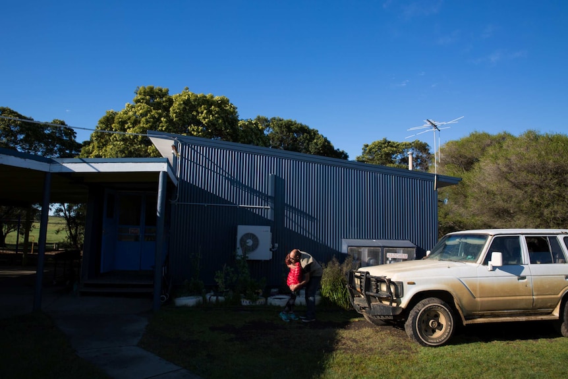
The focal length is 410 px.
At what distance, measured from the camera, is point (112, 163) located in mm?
8141

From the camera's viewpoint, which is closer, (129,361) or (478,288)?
(129,361)

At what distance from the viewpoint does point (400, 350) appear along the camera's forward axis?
19.4 ft

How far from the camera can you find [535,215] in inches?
685

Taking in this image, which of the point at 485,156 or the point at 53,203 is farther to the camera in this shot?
the point at 485,156

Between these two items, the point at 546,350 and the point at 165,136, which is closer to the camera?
the point at 546,350

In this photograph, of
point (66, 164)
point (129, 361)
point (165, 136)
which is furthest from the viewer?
point (165, 136)

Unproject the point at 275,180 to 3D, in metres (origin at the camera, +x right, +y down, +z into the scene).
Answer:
(-0.24, -0.25, 11.05)

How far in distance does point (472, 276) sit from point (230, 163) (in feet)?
21.5

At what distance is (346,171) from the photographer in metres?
11.9

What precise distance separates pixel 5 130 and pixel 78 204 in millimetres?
5777

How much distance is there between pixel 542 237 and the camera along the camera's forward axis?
7.00 meters

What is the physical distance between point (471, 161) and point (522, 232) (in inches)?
863

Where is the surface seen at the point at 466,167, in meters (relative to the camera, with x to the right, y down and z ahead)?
(12.12, -1.45, 27.09)

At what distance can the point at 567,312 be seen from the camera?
21.7 feet

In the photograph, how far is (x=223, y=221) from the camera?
34.5ft

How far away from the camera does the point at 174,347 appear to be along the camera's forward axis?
5.86m

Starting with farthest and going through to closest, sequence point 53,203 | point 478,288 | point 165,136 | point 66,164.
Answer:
point 53,203
point 165,136
point 66,164
point 478,288

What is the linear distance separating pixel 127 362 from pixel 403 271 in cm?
413

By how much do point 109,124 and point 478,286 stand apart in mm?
23148

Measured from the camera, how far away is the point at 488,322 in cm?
630

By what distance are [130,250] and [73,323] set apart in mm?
4717

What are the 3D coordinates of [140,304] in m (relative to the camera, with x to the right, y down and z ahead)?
(-3.11, 2.50, 8.83)
